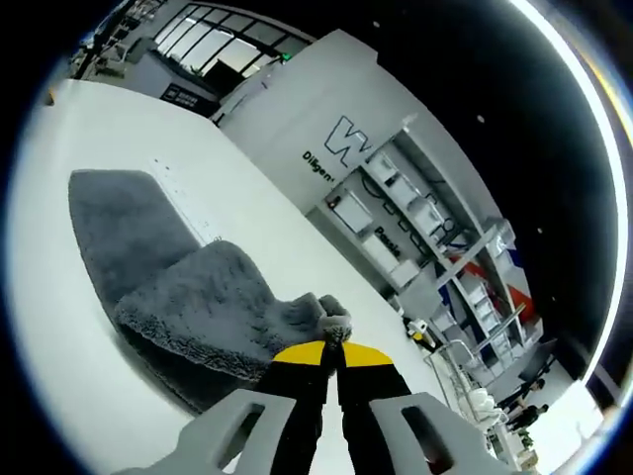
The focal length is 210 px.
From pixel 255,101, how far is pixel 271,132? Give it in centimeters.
50 cm
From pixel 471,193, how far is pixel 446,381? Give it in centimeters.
254 cm
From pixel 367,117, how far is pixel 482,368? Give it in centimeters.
419 cm
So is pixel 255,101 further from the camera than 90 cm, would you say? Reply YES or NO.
YES
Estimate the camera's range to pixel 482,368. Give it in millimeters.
2318 mm
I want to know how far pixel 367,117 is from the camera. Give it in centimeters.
220 cm
